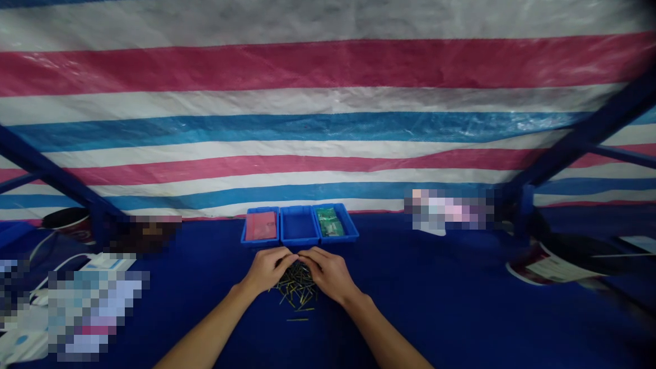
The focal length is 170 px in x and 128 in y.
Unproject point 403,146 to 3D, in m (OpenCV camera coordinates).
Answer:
(0.164, -0.114, 0.433)

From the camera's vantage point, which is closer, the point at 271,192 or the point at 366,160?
the point at 366,160

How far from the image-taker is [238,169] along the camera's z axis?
43.4 centimetres

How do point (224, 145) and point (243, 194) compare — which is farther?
point (243, 194)

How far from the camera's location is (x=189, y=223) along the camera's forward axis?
1.687 feet

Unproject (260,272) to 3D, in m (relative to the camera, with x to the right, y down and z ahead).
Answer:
(-0.131, 0.228, 0.328)

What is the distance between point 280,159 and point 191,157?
0.732 ft

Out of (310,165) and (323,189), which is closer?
(310,165)

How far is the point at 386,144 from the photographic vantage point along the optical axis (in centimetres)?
42.5

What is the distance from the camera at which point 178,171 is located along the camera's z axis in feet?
1.266

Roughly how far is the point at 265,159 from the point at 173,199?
0.312 m

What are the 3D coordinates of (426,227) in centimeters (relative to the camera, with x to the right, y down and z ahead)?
(25.1, 14.8, 52.7)

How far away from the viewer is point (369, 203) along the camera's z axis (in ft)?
1.961

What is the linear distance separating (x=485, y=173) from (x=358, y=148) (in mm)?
359

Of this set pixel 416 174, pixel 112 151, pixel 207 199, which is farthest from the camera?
pixel 416 174

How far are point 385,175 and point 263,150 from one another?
0.350 metres

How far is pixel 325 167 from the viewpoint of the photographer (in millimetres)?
488

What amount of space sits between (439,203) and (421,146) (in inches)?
8.04

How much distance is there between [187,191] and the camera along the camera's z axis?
0.421 m

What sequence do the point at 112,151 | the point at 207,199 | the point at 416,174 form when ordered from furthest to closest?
the point at 416,174 > the point at 207,199 > the point at 112,151

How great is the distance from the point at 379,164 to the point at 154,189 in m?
0.600

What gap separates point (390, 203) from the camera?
60.5 cm

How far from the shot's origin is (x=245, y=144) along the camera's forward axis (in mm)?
389
